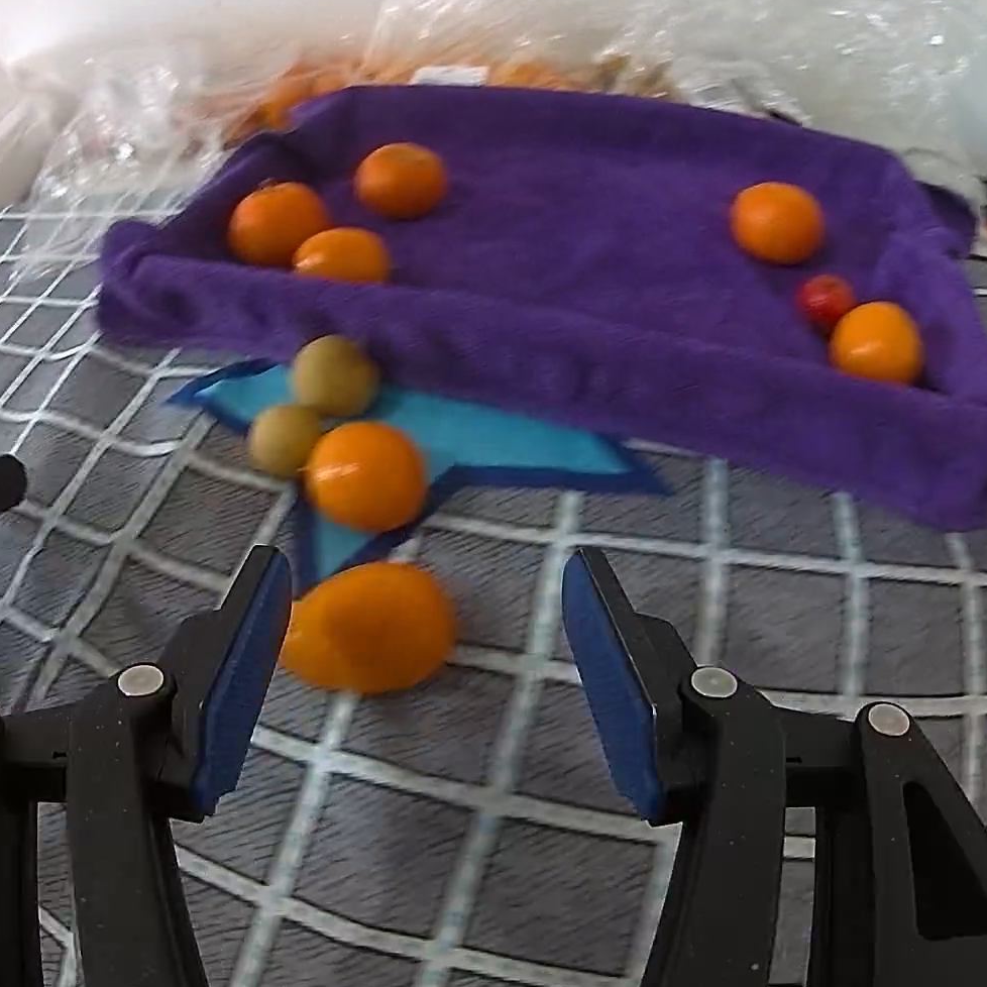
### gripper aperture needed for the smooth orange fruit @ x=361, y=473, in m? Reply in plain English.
In reality, the smooth orange fruit @ x=361, y=473 is 0.034 m wide.

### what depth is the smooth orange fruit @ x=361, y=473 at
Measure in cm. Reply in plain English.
The smooth orange fruit @ x=361, y=473 lies at roughly 16.5 cm from the camera.

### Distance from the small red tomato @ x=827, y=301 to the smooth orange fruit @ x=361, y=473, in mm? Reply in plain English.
The vector from the smooth orange fruit @ x=361, y=473 to the small red tomato @ x=827, y=301 has a length of 176 mm.

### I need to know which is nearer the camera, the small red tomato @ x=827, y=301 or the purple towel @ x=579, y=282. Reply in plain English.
In the depth comparison of the small red tomato @ x=827, y=301 and the purple towel @ x=579, y=282, the closer one is the small red tomato.

